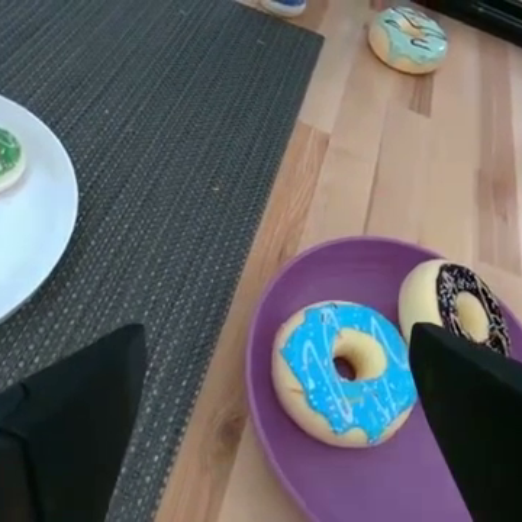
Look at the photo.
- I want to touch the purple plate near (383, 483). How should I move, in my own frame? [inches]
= 2.6 to the right / 5.5 down / 3.9 forward
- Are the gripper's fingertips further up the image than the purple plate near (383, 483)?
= yes
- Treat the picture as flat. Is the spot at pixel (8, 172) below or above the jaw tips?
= above
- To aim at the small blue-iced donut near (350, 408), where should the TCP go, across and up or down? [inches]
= 1.8 to the right / 3.7 down
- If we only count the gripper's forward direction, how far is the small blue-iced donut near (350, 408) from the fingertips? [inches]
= 4.1
